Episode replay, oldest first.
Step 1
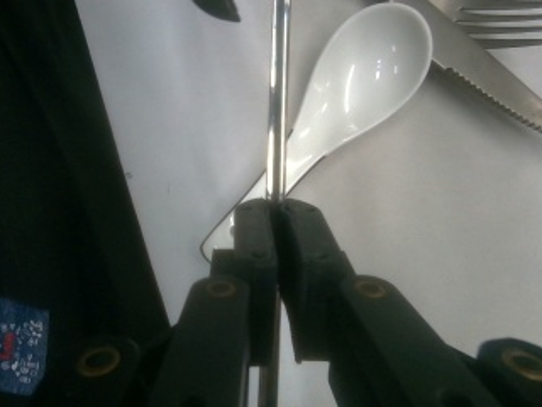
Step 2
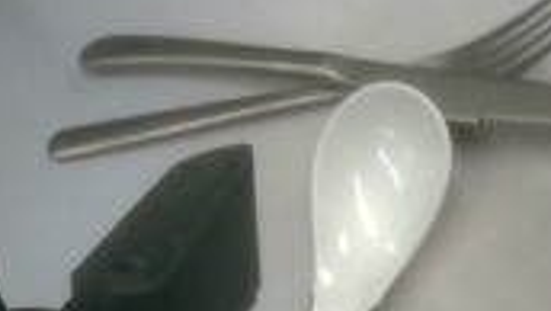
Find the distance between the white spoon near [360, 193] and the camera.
0.208 meters
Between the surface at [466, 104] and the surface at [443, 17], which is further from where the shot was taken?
the surface at [443, 17]
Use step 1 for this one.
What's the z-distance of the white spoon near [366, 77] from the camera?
0.162 meters
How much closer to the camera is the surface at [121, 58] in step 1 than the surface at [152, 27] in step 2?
0.125 meters
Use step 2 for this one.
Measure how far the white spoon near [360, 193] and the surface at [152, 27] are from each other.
0.127 meters
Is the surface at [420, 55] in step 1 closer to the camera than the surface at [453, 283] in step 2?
yes
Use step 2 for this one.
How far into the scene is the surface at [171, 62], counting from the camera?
0.271 meters
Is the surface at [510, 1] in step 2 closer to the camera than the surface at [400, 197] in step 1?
no
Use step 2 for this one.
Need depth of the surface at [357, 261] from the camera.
0.202 meters
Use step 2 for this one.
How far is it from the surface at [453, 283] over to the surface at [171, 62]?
0.137 meters
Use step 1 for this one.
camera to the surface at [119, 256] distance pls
0.178 meters
